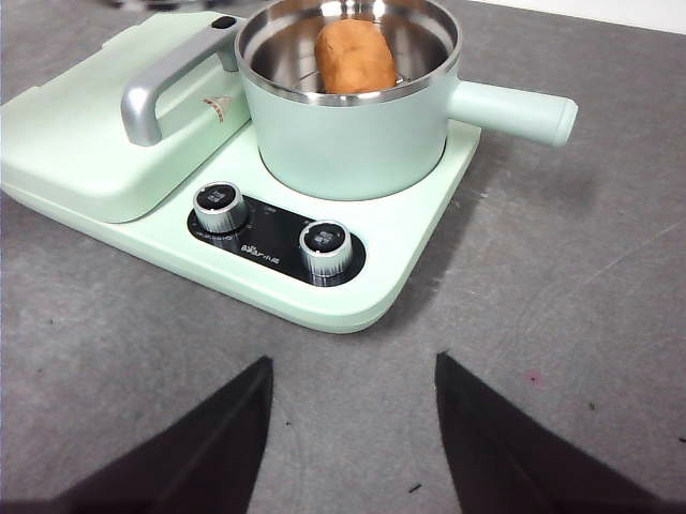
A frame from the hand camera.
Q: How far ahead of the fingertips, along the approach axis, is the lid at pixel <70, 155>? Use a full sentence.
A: Along the gripper's pointing direction, the lid at pixel <70, 155> lies ahead of the fingertips by 24.6 centimetres.
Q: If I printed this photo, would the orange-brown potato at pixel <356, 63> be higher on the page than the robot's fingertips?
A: Yes.
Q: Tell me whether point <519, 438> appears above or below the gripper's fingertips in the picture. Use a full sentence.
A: Point <519, 438> appears below the gripper's fingertips in the picture.
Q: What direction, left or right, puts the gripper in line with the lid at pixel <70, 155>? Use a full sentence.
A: For alignment with the lid at pixel <70, 155>, the direction of travel is left.
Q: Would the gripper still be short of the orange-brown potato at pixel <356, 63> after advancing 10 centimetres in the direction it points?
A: Yes
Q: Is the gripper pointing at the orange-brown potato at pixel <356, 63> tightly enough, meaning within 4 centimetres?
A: No
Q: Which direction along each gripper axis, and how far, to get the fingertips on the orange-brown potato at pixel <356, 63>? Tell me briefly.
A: Shift 0.3 centimetres right, 7.5 centimetres up and 24.9 centimetres forward.
